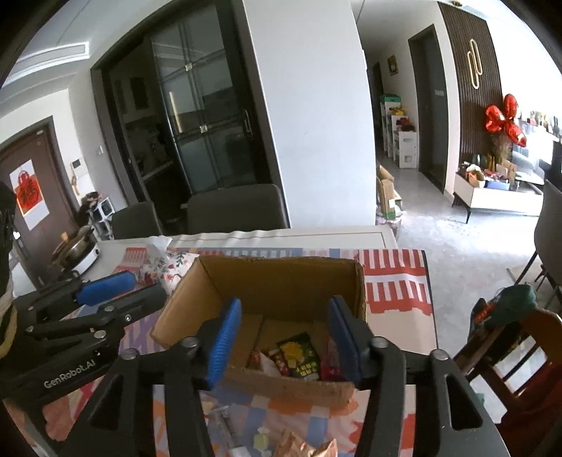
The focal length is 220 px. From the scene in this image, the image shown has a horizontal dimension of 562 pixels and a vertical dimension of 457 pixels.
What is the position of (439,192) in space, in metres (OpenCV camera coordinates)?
(1.892, -0.601, 2.103)

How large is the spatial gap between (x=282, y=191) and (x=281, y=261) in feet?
3.800

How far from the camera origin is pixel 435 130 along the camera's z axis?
2.097m

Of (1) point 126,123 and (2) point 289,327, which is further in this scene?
(1) point 126,123

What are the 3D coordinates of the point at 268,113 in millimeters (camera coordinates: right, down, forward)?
(-89, -737, 1082)

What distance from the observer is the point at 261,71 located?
93.1cm

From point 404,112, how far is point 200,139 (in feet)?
10.510

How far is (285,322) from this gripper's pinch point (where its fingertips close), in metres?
0.246

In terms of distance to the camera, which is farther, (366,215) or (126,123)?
(126,123)

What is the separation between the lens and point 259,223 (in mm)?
672

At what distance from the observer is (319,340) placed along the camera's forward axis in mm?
305

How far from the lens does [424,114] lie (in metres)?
2.193

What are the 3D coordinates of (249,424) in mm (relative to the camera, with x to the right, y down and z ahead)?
(-48, 254, 220)

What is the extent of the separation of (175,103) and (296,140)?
3.142 feet

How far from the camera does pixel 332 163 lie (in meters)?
1.209

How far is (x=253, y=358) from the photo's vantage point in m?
0.307

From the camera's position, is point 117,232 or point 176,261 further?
point 117,232

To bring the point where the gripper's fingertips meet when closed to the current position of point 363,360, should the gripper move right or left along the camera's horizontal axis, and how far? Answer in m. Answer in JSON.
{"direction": "right", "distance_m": 0.028}

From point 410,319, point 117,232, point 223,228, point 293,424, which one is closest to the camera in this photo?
point 293,424

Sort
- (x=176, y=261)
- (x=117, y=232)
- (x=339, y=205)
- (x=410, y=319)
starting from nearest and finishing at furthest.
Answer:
(x=410, y=319), (x=176, y=261), (x=117, y=232), (x=339, y=205)

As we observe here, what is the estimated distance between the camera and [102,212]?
1.600m

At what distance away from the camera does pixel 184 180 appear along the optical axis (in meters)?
1.572

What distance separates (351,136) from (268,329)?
1.132 m

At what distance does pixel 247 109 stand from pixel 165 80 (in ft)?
2.405

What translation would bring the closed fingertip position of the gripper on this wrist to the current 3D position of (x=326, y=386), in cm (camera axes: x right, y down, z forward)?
(3.2, 7.6, 1.0)

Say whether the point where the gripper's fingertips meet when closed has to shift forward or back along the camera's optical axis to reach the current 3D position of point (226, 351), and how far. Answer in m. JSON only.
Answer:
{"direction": "back", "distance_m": 0.042}

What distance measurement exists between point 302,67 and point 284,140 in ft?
1.511
